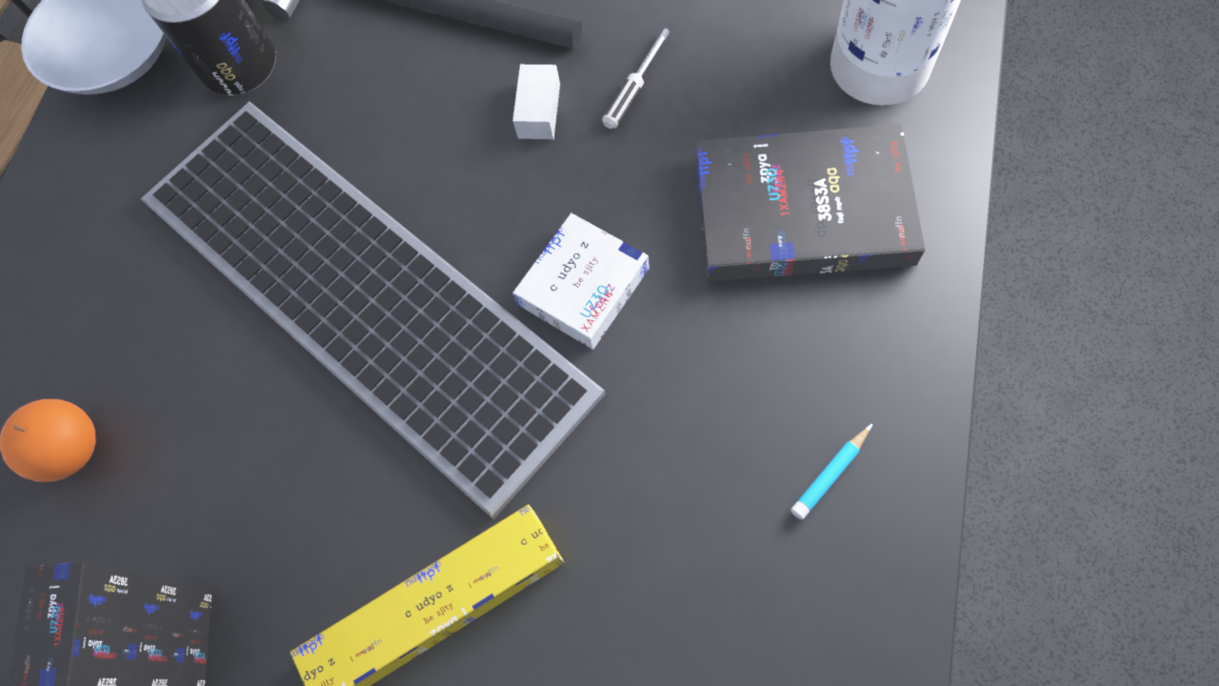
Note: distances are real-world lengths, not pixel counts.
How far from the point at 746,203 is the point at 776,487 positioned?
0.755ft

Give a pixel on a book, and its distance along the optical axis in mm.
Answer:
[808,203], 749 mm

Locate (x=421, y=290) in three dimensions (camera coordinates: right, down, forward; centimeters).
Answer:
(-15.5, -4.4, 76.0)

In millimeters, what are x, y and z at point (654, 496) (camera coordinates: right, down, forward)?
(34, 117, 703)

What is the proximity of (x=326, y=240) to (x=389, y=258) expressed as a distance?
0.059 m

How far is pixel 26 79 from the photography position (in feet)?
5.858

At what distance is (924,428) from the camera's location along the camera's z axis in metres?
0.706

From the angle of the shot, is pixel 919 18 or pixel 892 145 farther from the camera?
pixel 892 145

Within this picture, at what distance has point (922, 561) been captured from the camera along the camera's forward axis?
0.672 metres

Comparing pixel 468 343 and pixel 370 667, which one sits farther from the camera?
pixel 468 343

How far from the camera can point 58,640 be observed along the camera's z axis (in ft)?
1.758

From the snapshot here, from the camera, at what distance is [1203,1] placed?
5.447 ft

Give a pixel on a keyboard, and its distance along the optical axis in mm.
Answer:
(376, 307), 757 mm

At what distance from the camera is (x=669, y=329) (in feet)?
2.460

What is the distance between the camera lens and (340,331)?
755mm

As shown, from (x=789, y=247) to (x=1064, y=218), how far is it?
3.320 feet

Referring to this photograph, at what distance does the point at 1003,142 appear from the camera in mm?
1590

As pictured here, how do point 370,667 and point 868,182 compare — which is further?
point 868,182

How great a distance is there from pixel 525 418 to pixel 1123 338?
114.6 centimetres
